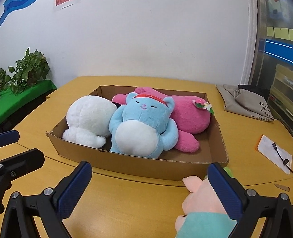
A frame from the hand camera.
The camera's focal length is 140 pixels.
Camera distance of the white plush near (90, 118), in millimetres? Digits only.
341
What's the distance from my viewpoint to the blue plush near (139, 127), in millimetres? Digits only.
303
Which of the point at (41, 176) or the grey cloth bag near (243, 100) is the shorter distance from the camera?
point at (41, 176)
